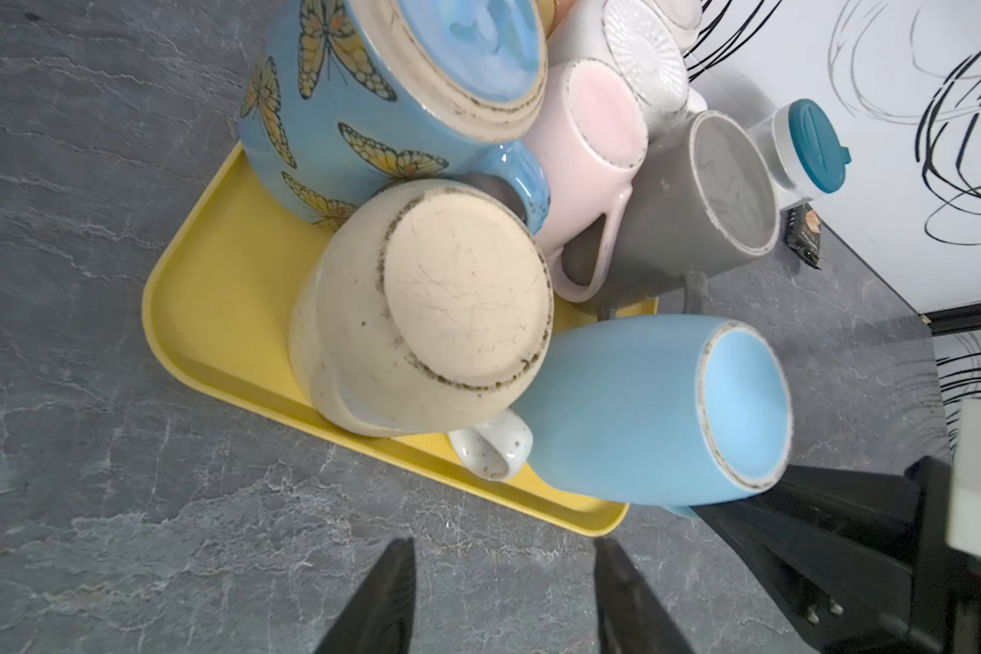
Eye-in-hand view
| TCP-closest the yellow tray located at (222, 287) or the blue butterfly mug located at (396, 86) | the blue butterfly mug |
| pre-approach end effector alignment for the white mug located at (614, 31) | 0.064 m right, then 0.102 m up |
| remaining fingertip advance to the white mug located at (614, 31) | 0.224 m |
